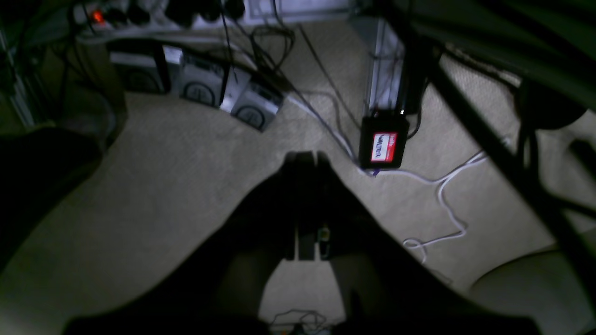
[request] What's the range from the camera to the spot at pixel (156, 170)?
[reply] Approximately 720 mm
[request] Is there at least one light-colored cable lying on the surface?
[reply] Yes, there is.
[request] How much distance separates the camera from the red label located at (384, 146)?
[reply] Approximately 584 mm
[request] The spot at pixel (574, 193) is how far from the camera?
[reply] Approximately 795 mm
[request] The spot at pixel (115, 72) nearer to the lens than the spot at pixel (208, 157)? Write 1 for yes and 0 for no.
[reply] 1
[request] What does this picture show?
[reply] A dim view past a dark gripper of a grayish surface with tangled cables, a row of dark boxy devices and a small black box with a red and white label.
